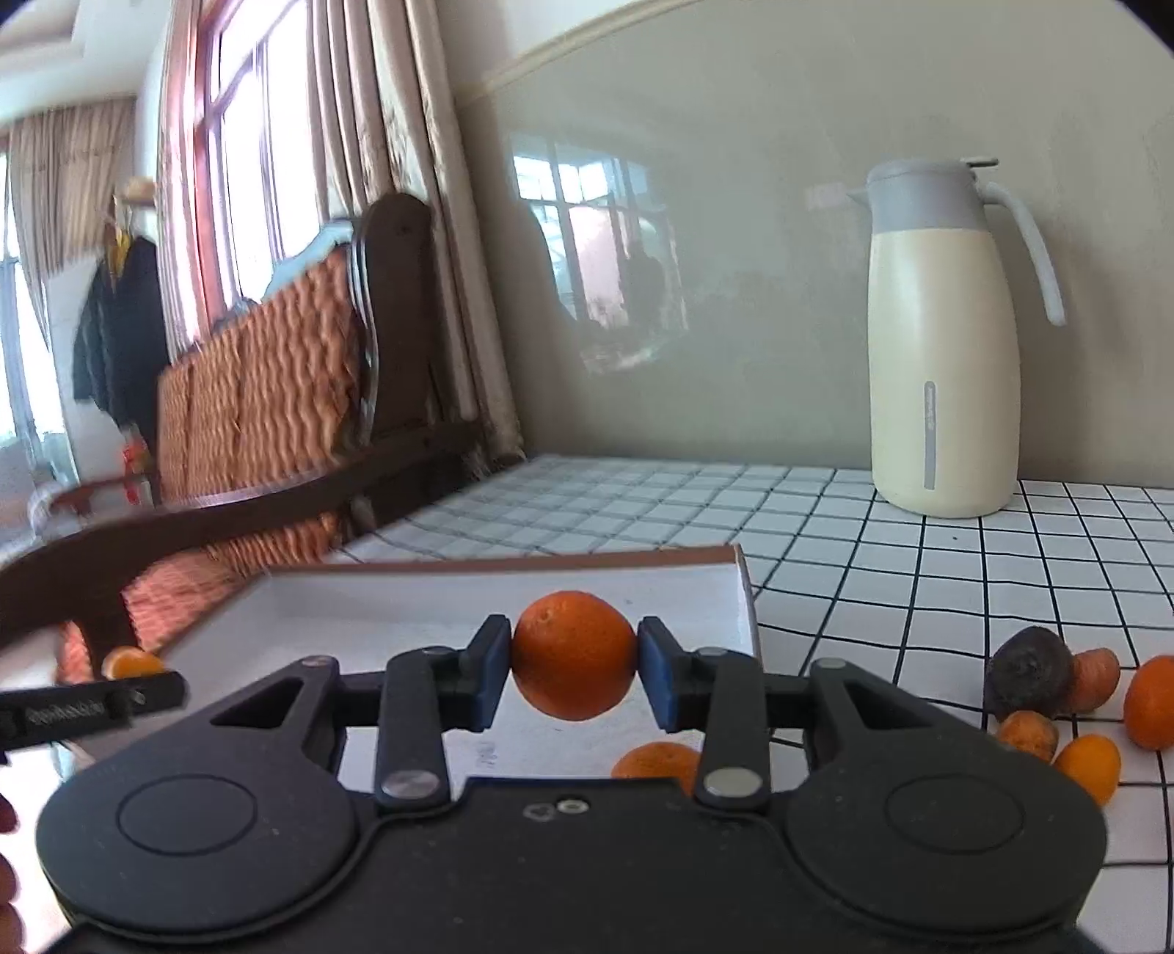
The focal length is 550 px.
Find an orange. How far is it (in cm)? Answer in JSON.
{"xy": [572, 650], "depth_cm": 11.8}
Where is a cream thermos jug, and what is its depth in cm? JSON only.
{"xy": [943, 346], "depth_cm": 31.4}
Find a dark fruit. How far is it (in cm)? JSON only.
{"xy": [1029, 674], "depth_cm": 15.8}
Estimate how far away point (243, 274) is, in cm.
147.5
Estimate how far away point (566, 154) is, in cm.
58.9
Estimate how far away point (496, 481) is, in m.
0.649
